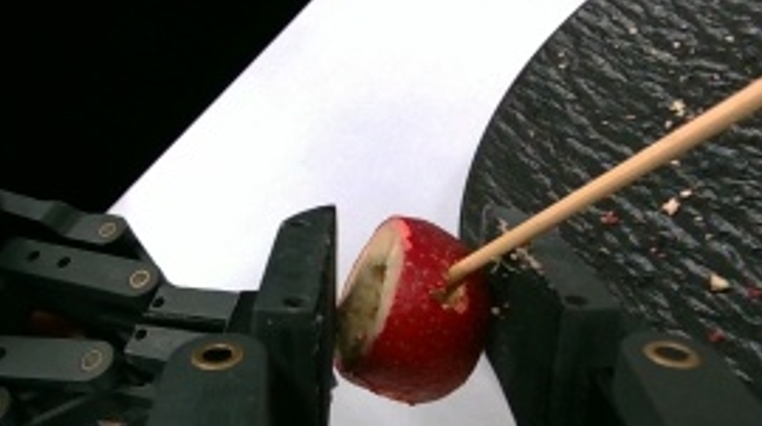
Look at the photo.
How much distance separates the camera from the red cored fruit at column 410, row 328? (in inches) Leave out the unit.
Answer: 3.4
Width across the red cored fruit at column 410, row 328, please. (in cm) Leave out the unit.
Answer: 2.1
